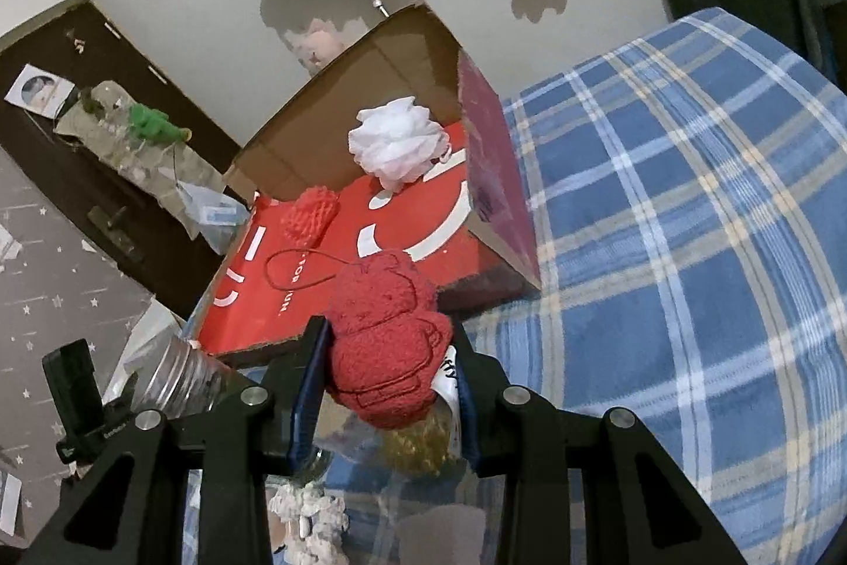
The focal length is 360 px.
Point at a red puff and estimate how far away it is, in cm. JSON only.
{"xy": [310, 214], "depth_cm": 41.7}
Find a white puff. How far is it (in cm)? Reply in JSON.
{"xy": [396, 147], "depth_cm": 34.8}
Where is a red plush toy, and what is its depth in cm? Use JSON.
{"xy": [386, 329], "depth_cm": 10.2}
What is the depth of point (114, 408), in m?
0.285
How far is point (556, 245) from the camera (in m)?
0.199
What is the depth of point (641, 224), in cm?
16.1
